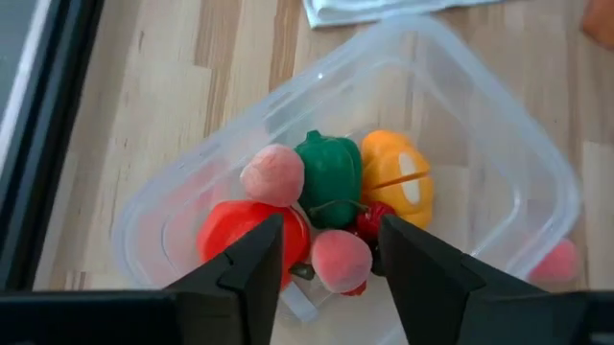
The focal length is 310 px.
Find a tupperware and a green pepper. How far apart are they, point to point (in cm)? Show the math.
Tupperware: pixel (537, 182), depth ≈ 22.2 cm
Green pepper: pixel (328, 172), depth ≈ 17.0 cm
Gap across the image ≈ 15.4 cm
Depth gap = 22.2 - 17.0 = 5.2 cm
Straight-line distance = sqrt(gap across the image^2 + depth gap^2) = sqrt(15.4^2 + 5.2^2) = 16.3 cm
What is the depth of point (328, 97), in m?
0.221
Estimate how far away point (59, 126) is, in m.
0.198
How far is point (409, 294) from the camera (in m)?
0.082
